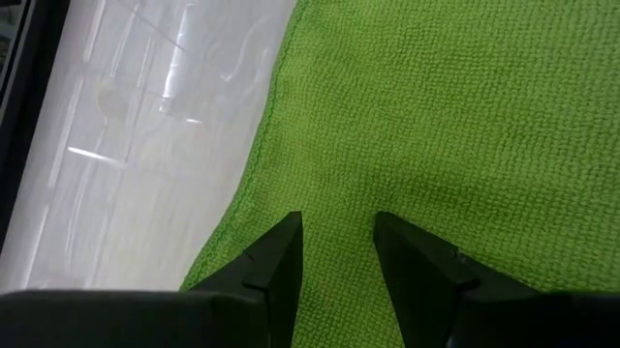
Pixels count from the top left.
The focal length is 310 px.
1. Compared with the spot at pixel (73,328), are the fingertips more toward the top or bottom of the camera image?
Top.
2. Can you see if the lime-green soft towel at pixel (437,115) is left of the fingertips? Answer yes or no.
No.
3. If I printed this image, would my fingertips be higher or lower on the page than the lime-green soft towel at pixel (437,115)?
Lower.
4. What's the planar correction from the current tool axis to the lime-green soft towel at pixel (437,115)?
Right: 35 mm; up: 38 mm.
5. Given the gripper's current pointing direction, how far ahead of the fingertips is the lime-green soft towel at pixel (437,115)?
17 mm.
